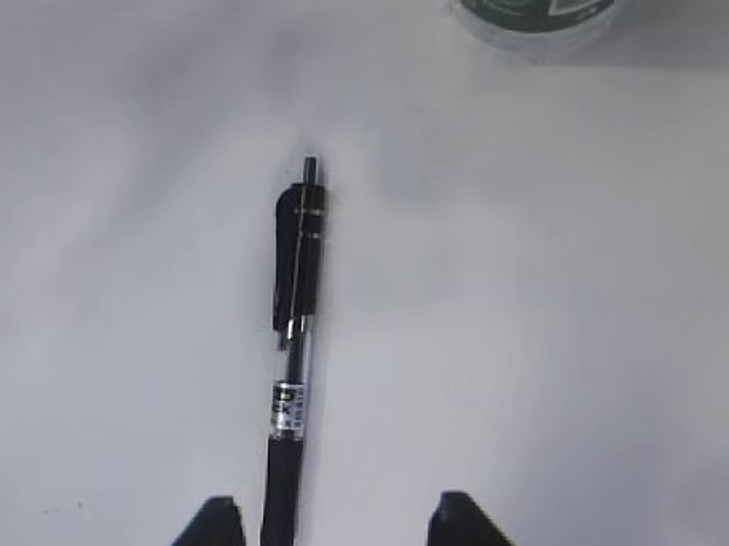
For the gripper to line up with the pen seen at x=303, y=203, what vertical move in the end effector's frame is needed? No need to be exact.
11 millimeters up.

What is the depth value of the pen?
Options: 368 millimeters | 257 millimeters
257 millimeters

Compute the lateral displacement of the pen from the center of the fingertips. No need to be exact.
5 millimeters left.

